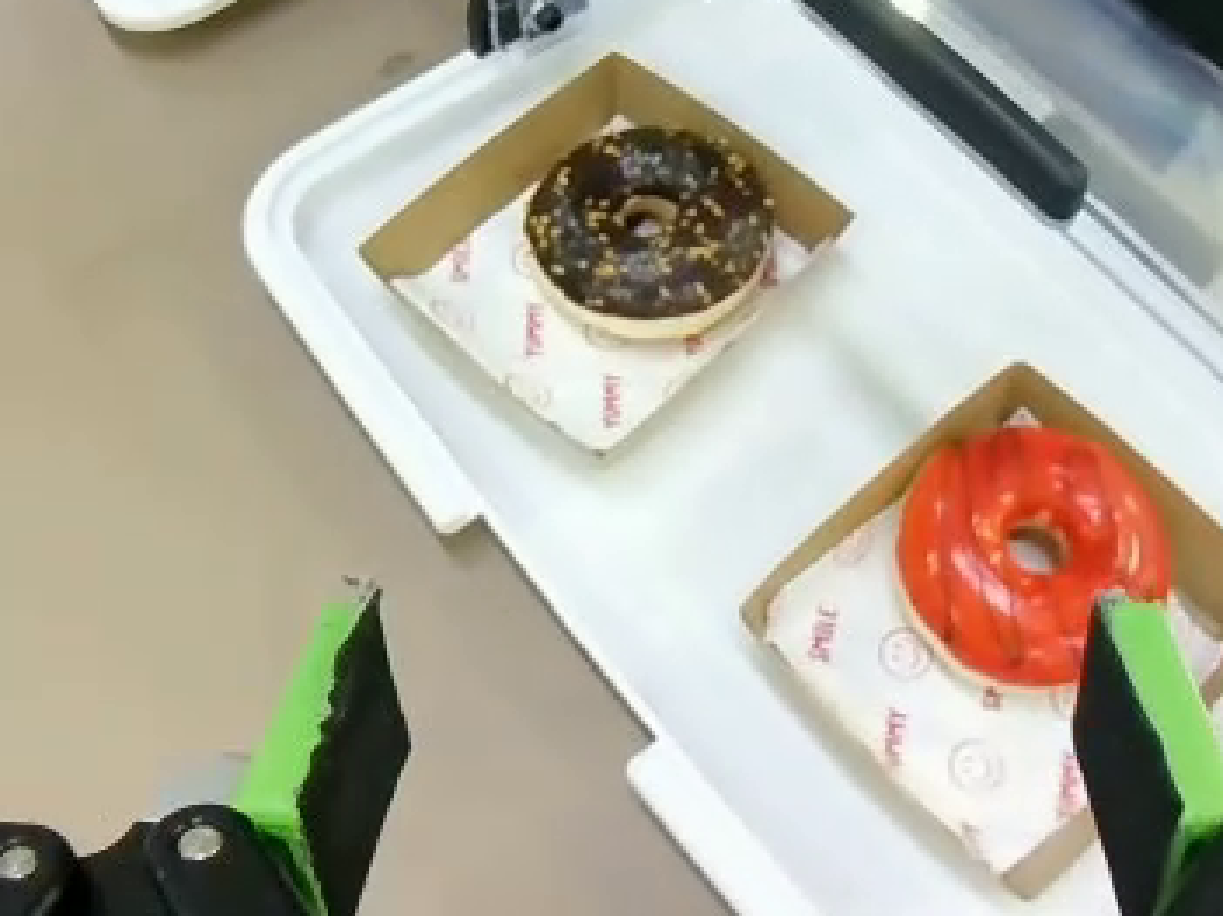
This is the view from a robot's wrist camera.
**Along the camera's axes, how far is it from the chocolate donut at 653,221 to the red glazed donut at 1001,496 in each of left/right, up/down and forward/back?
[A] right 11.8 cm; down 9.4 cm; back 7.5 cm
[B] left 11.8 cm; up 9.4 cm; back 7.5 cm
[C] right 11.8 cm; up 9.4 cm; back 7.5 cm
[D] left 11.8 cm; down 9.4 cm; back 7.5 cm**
[A] right 11.8 cm; down 9.4 cm; back 7.5 cm

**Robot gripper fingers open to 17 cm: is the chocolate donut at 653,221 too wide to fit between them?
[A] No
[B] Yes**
[A] No

